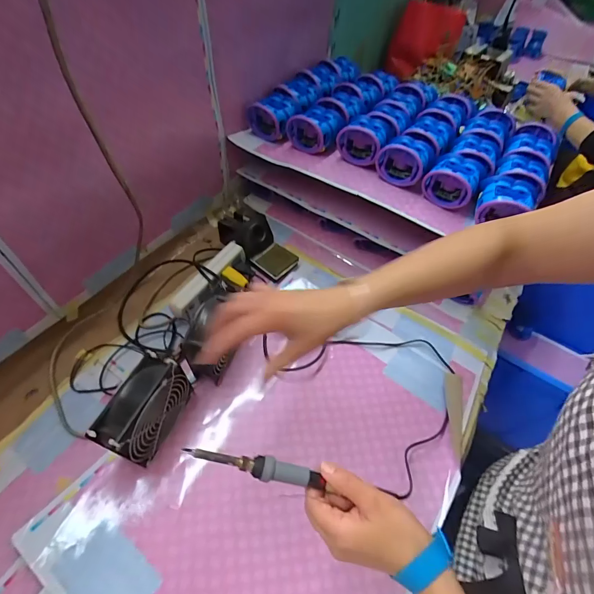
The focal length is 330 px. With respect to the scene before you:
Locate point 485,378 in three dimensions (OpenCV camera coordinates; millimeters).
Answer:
(319, 138, 568)

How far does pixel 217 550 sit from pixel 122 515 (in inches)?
5.07

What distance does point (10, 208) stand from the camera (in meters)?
0.39

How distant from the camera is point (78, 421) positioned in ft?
1.60

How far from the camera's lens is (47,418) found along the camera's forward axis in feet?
1.60

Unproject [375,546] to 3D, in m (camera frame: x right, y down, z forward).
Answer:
(0.067, 0.211, 0.283)

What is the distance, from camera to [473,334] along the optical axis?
0.62 m

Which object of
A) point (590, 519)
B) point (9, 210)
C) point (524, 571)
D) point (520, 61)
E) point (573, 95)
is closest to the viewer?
point (590, 519)

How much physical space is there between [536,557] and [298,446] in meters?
0.28

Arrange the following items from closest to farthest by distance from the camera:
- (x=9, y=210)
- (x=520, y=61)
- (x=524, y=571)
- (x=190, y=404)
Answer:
(x=524, y=571) < (x=9, y=210) < (x=190, y=404) < (x=520, y=61)

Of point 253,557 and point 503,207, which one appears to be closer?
point 253,557

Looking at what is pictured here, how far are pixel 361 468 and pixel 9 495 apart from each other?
1.517 ft

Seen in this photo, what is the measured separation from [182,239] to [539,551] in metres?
0.68

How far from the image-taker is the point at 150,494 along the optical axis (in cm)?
44.2

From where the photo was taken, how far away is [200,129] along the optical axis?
0.59 metres

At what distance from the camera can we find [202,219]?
709mm

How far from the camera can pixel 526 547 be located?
0.29 meters

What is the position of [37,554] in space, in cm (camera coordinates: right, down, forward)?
(-30.1, 29.9, 38.8)

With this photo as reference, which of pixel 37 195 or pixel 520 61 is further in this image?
pixel 520 61

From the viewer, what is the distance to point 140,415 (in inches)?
15.34

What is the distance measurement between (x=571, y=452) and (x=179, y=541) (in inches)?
16.89

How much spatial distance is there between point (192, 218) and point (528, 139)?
0.68 meters
